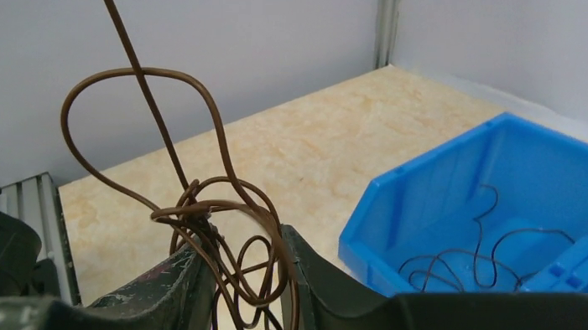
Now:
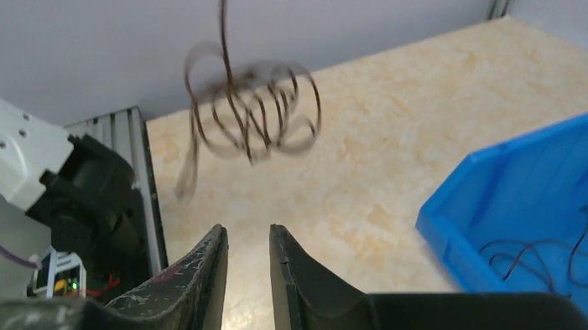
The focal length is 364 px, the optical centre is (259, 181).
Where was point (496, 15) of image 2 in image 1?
[381, 65]
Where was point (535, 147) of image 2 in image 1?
[425, 168]
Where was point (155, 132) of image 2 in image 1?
[69, 197]
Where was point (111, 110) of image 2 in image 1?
[18, 179]
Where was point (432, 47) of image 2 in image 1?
[332, 94]
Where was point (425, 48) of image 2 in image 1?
[327, 95]
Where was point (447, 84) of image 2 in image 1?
[349, 124]
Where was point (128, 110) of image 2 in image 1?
[37, 178]
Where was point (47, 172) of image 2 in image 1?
out of view
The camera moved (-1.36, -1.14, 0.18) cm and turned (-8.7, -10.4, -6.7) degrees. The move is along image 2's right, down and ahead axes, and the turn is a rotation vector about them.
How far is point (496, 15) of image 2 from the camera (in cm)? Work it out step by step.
Same point in image 1: (381, 65)
Lens distortion: small
With the camera's turn undone = (381, 65) rotated by (8.7, 10.4, 6.7) degrees = (490, 9)
Shift in x = 490 - 496 = -6 px, too small to triangulate
Estimated depth ≈ 71.4 cm
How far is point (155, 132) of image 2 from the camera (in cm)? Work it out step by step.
Same point in image 1: (69, 197)
Lens distortion: small
With the camera's turn undone = (69, 197) rotated by (8.7, 10.4, 6.7) degrees = (148, 125)
Shift in x = 148 - 155 = -7 px, too small to triangulate
Estimated depth ≈ 58.0 cm
